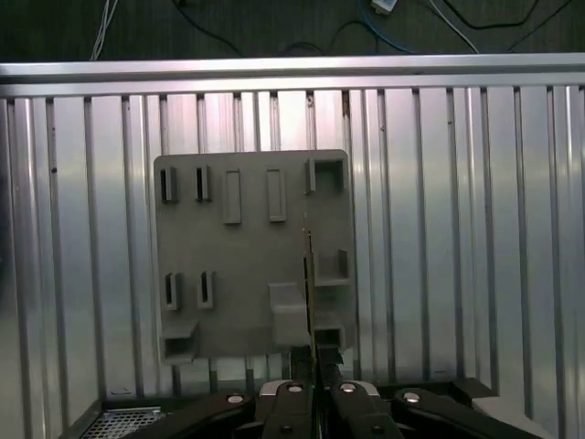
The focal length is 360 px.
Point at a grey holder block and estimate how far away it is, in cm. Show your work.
Location: (179, 340)
Opposite edges: (180, 325), (180, 363)
Size in the image = 363 - 325 = 38 px
Physical size ≈ 3.6 cm
Distance from the camera = focal length × physical size / size in the image = 360 × 3.6 / 38 = 34.1 cm
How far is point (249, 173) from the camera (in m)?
0.39
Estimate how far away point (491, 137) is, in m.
0.41
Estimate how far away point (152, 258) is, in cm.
39.0
